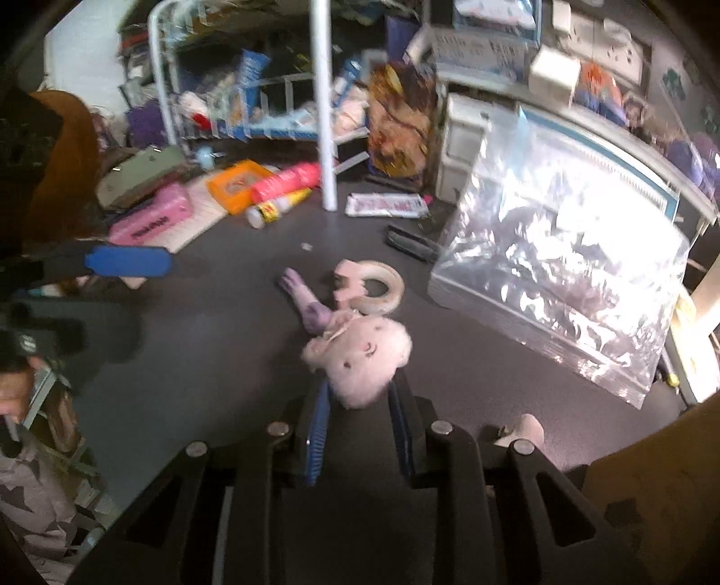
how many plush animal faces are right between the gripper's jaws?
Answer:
just one
Distance of the spot at pixel (254, 116) from the lens? In mm, please.
Answer:
247 mm
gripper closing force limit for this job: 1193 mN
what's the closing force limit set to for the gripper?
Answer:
the closing force limit is set to 1193 mN.
How much distance separates the camera from the tape roll @ (376, 288)? In mm, please.
Answer:
202 mm
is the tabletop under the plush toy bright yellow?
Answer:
no, it's dark grey
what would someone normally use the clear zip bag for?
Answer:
it's normally used to store things and keep them sealed inside.
